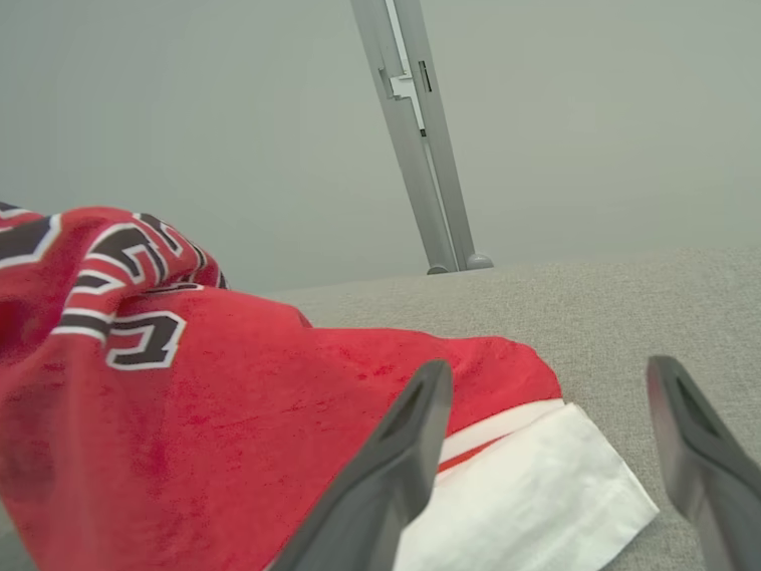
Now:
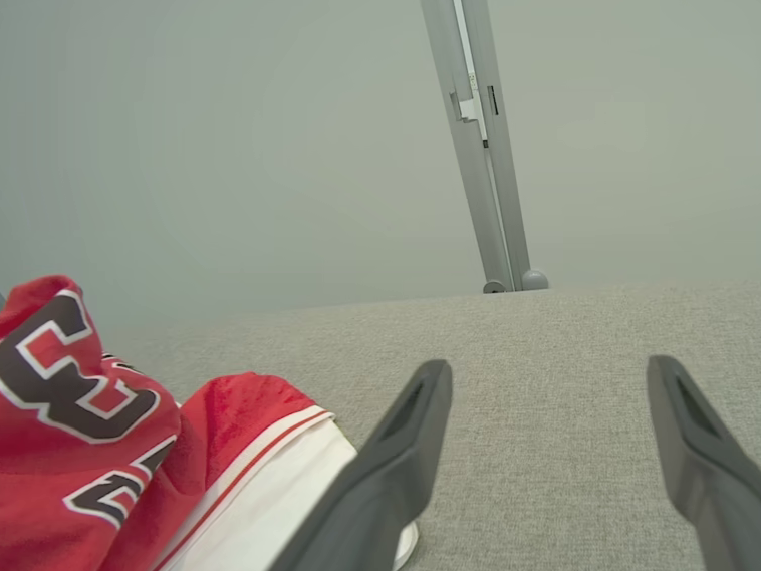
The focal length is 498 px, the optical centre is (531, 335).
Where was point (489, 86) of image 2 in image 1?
[420, 62]
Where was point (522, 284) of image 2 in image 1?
[466, 267]
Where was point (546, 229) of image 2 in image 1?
[489, 211]
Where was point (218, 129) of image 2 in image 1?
[133, 113]
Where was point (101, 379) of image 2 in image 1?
moved
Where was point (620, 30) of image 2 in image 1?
[554, 3]
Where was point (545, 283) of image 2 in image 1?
[489, 265]
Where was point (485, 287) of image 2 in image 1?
[428, 271]
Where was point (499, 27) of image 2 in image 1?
[428, 0]
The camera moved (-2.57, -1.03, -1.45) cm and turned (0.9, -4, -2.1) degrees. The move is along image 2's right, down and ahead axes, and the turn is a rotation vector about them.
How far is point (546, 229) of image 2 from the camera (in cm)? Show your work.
Same point in image 1: (489, 211)
Lens distortion: small
Without the rotation = (489, 211) rotated by (-0.9, 4, 2.1) degrees = (528, 219)
Shift in x = 528 - 546 = -18 px
Pixels from centre = 528 - 531 = -3 px
Depth = (focal length * move right - pixels from centre * move ahead) / shift = (498 * (-2.57) - (-3) * (-1.45)) / (-18) = (-1279.86 - 4.35) / (-18) = -1284.21 / (-18) = 71.3 cm
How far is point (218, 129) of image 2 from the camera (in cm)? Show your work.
Same point in image 1: (133, 113)
Lens distortion: too large to triangulate
Depth by eye ~ 68.5 cm
